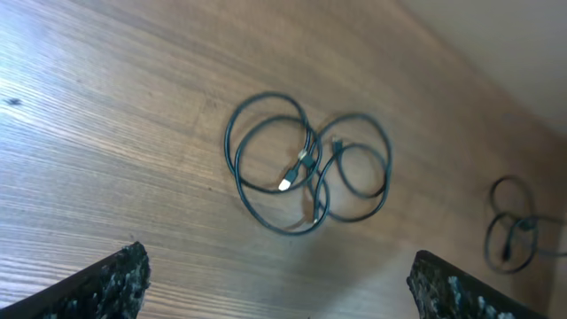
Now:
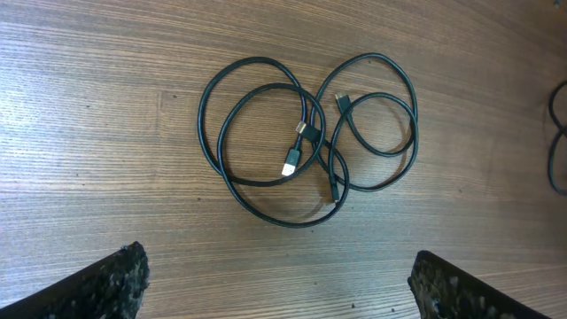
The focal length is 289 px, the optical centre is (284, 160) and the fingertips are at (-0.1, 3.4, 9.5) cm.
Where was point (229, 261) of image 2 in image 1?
[218, 248]
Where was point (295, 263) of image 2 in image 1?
[271, 266]
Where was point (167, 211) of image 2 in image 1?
[183, 191]
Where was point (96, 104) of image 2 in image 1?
[157, 94]
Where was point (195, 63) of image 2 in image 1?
[236, 85]
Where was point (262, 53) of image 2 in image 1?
[286, 92]
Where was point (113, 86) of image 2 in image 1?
[173, 85]
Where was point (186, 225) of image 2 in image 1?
[194, 207]
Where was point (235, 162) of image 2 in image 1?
[246, 168]
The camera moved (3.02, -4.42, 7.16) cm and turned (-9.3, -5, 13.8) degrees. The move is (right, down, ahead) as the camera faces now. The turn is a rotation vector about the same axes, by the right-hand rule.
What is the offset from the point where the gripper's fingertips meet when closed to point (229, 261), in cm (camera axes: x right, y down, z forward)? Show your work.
In image 1: (218, 248)
Lens distortion: small
Corrected for the turn = (218, 248) rotated by (9.3, 5, -13.8) degrees = (262, 208)
Disparity in y = 208 - 261 = -53 px
Pixels from centre = 208 - 160 = 48 px
Depth = (focal length * move down - pixels from centre * move ahead) / disparity = (289 * (-4.42) - 48 * 7.16) / (-53) = (-1277.38 - 343.68) / (-53) = -1621.06 / (-53) = 30.6 cm
Right of the camera = (x - centre x) * depth / focal length = (229 - 284) * 30.6 / 289 = -5.8 cm
Down from the camera = (y - centre y) * depth / focal length = (261 - 160) * 30.6 / 289 = 10.7 cm
Offset = (right, down, depth) - fingertips = (-5.8, 10.7, 30.6) - (-0.1, 3.4, 9.5) = (-5.7, 7.3, 21.1) cm
Between the fingers? no
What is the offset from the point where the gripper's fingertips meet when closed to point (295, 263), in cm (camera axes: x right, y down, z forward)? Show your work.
In image 1: (271, 266)
Lens distortion: small
Corrected for the turn = (271, 266) rotated by (9.3, 5, -13.8) degrees = (315, 213)
Disparity in y = 213 - 263 = -50 px
Pixels from centre = 213 - 160 = 53 px
Depth = (focal length * move down - pixels from centre * move ahead) / disparity = (289 * (-4.42) - 53 * 7.16) / (-50) = (-1277.38 - 379.48) / (-50) = -1656.86 / (-50) = 33.1 cm
Right of the camera = (x - centre x) * depth / focal length = (295 - 284) * 33.1 / 289 = 1.3 cm
Down from the camera = (y - centre y) * depth / focal length = (263 - 160) * 33.1 / 289 = 11.8 cm
Offset = (right, down, depth) - fingertips = (1.3, 11.8, 33.1) - (-0.1, 3.4, 9.5) = (1.4, 8.4, 23.6) cm
Between the fingers? no
